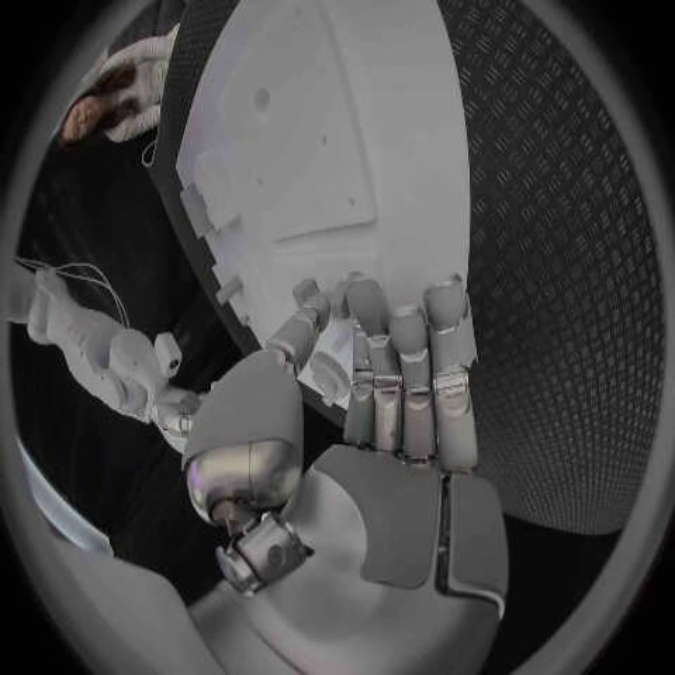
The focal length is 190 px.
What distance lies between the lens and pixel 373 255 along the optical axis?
0.110 metres

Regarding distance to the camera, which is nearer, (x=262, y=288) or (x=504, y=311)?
(x=504, y=311)

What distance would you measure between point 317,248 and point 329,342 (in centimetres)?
8.9

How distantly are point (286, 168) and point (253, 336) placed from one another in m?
0.394

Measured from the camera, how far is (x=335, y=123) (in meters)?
0.073

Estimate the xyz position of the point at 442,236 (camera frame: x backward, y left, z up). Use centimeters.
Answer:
(-8.6, -5.2, 4.2)

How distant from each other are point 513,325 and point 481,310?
0.022 m

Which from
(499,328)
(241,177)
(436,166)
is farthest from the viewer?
(241,177)

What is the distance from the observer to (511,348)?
0.304 ft

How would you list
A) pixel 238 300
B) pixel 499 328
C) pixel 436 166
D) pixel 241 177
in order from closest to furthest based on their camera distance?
pixel 436 166 < pixel 499 328 < pixel 241 177 < pixel 238 300

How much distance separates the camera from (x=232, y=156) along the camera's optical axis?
0.412 feet

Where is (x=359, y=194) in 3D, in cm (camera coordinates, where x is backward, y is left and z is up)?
(-9.1, -0.9, 6.1)

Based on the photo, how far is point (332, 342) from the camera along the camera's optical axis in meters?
0.201

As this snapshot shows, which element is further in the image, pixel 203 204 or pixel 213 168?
pixel 203 204

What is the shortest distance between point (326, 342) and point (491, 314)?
157mm

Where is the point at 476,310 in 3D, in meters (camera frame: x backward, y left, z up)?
(-0.098, -0.079, 0.014)

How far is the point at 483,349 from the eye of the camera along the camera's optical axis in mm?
107

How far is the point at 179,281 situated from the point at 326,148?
3.904ft

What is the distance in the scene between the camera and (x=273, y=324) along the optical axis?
0.268m

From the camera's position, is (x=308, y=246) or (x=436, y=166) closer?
(x=436, y=166)

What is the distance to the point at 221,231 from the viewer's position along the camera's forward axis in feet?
0.721

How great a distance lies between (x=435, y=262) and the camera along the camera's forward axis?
9.5 centimetres

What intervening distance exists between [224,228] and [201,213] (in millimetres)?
35
